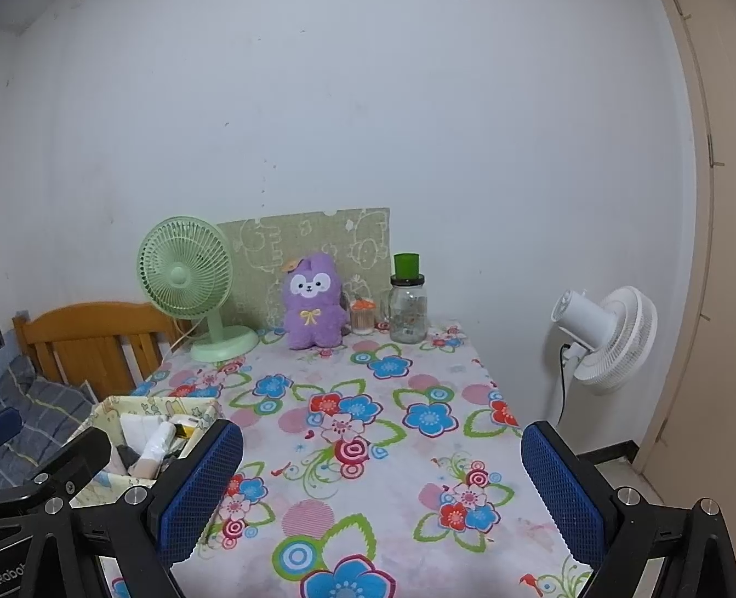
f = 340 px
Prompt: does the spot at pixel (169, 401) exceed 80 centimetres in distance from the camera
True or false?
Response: false

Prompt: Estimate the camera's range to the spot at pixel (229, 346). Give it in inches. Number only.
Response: 28.1

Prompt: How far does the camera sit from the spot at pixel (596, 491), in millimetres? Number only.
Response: 60

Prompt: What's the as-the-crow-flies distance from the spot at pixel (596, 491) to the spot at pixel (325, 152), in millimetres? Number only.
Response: 800

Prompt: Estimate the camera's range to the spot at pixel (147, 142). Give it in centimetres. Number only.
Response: 70.1

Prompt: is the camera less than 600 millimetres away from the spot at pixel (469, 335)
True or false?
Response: false

